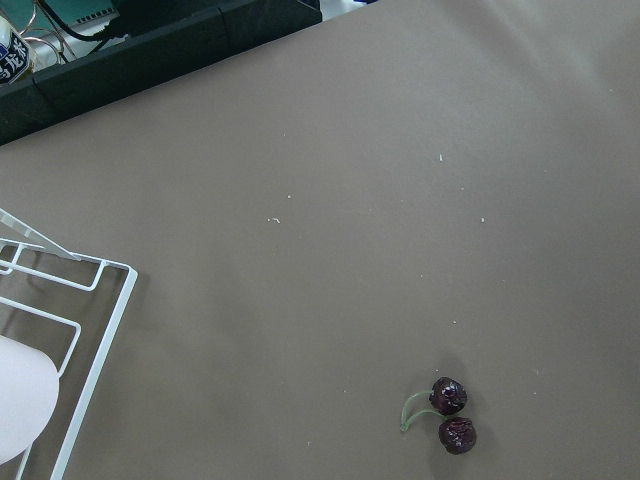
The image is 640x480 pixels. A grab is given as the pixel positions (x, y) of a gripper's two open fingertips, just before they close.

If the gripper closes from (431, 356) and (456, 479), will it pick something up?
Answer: Yes

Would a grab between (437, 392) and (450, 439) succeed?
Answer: No

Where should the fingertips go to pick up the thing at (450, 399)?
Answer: [[418, 419], [480, 410]]

